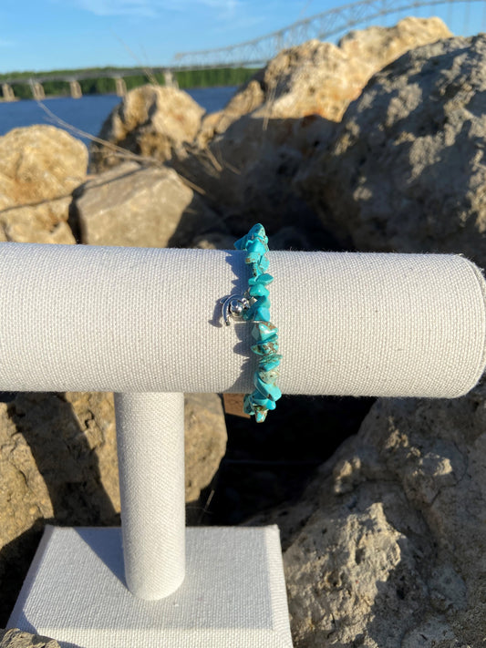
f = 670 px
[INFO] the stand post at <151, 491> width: 1.0 inches.
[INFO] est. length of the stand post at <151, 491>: 3.3 inches.
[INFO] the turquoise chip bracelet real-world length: 2.6 inches.
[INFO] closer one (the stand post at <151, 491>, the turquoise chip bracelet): The turquoise chip bracelet.
